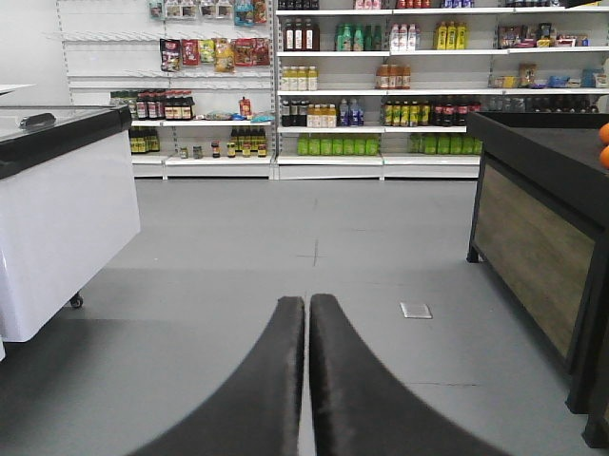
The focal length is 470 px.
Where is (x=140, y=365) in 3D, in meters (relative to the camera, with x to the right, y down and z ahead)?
(-0.557, 0.529, 1.633)

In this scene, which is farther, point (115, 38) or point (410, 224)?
point (115, 38)

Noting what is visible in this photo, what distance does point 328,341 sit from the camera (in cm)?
9.2

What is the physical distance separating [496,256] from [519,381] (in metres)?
0.631

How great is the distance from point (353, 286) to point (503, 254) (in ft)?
2.148

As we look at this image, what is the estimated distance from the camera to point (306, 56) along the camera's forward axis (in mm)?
3942

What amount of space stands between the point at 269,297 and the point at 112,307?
66.4 cm

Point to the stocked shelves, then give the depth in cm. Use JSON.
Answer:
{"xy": [382, 85], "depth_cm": 382.6}

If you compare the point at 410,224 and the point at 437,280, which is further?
the point at 410,224

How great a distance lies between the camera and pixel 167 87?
408.9 cm

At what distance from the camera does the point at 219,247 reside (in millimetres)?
2599

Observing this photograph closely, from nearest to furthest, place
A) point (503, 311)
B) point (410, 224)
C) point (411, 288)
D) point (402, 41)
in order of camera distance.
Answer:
point (503, 311) → point (411, 288) → point (410, 224) → point (402, 41)

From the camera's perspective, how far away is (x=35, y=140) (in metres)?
1.229

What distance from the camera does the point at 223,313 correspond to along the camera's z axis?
76.40 inches

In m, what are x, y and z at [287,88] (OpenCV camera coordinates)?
(-0.113, -0.993, 3.764)

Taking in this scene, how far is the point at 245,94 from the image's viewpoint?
4.084m

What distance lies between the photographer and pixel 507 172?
1.885 m

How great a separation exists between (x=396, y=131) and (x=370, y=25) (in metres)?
0.886
